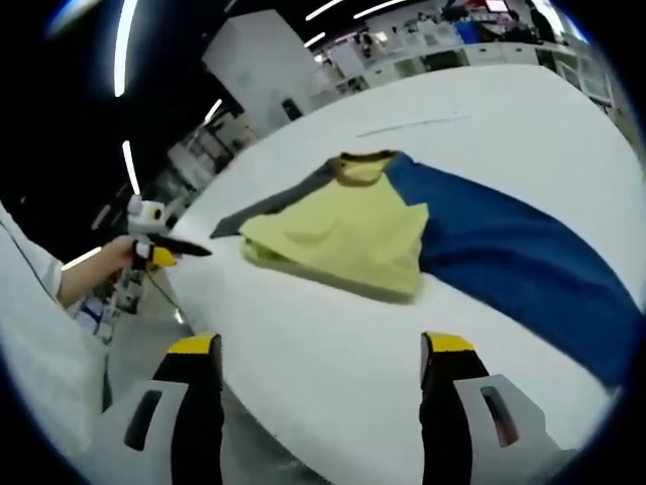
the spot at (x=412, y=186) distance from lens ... 259 mm
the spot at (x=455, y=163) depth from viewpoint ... 248 mm
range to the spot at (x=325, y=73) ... 2017 mm
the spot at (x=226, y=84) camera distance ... 2521 mm
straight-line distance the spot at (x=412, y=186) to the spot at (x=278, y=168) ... 526 mm
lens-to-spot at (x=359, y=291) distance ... 217 mm
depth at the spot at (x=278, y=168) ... 681 mm
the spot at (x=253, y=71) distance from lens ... 2270 mm
